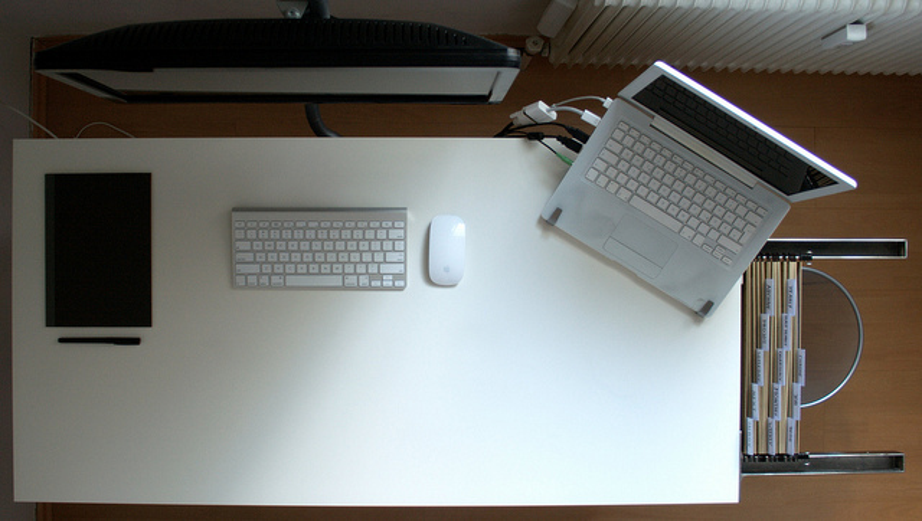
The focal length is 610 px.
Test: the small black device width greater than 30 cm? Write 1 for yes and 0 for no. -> 0
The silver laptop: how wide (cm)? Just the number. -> 35.7
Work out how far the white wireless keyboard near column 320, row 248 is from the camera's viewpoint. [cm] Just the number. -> 93.1
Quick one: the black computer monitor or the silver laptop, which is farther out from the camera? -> silver laptop
